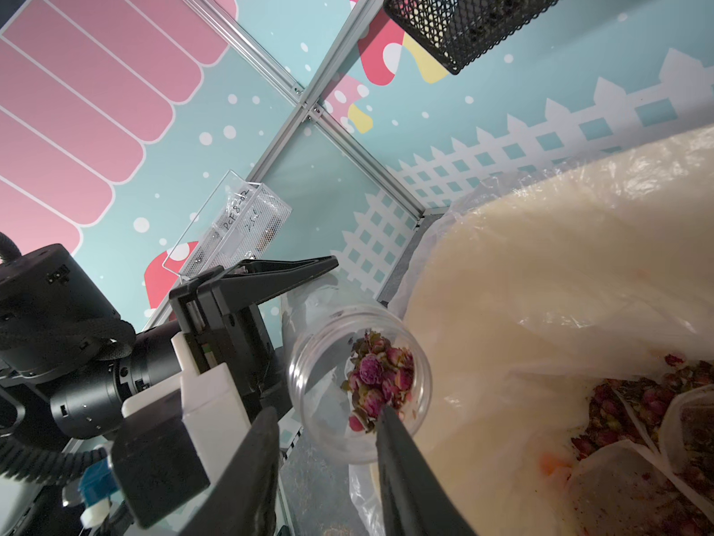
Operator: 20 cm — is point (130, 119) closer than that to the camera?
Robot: no
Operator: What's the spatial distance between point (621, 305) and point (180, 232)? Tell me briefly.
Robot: It comes to 73.1 cm.
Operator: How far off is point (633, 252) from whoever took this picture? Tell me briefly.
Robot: It's 20.8 cm away.
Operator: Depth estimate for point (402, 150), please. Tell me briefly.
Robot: 72.0 cm or so.
